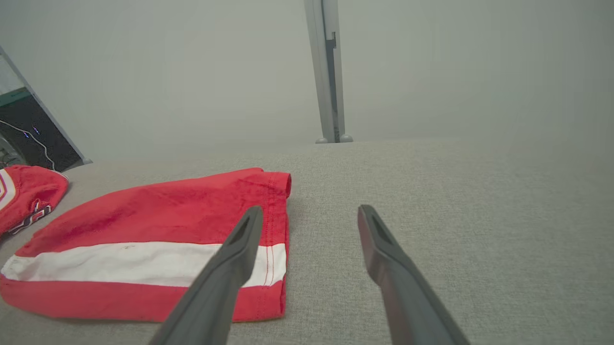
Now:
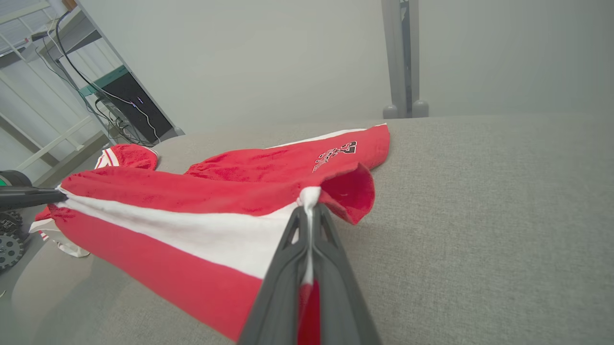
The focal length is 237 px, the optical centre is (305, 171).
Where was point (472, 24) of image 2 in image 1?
[382, 74]
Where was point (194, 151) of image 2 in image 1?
[117, 175]
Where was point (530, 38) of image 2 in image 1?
[422, 87]
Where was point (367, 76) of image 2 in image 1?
[301, 112]
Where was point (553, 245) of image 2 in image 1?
[465, 219]
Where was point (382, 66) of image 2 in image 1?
[314, 104]
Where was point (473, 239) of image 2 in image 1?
[409, 222]
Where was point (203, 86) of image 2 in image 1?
[127, 114]
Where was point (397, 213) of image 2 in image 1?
[346, 210]
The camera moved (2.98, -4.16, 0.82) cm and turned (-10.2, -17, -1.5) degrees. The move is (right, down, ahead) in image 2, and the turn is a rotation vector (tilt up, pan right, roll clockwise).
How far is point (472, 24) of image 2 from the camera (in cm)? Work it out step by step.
Same point in image 1: (382, 74)
Lens distortion: too large to triangulate
Depth ≈ 46.0 cm
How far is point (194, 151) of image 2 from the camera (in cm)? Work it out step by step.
Same point in image 1: (117, 175)
Lens distortion: small
Corrected for the turn = (117, 175) rotated by (10.2, 17, 1.5) degrees = (211, 132)
Parallax in y = 132 − 151 = -19 px
Pixels from centre = 132 − 171 = -39 px
Depth = (focal length × move down − pixels from centre × move ahead) / parallax = (237 × (-4.16) − (-39) × 0.82) / (-19) = (-985.92 − (-31.98)) / (-19) = -953.94 / (-19) = 50.2 cm
